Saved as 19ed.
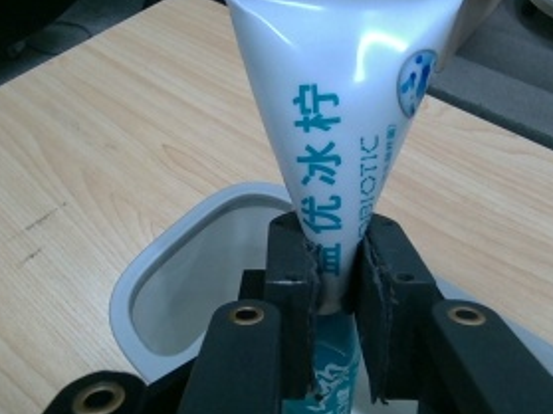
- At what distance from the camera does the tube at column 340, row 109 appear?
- 7.5 centimetres.
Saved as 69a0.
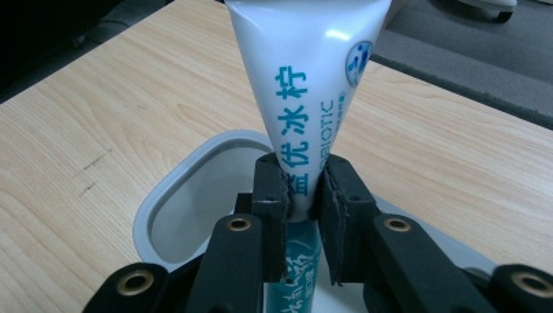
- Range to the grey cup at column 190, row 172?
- 13.9 centimetres.
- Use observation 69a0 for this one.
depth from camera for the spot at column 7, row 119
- 30.3 centimetres.
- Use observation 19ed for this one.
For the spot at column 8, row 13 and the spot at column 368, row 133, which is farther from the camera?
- The spot at column 8, row 13.
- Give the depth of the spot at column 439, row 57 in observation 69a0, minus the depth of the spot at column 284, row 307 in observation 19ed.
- 121.7 centimetres.
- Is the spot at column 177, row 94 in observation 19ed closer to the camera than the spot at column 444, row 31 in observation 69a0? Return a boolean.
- True
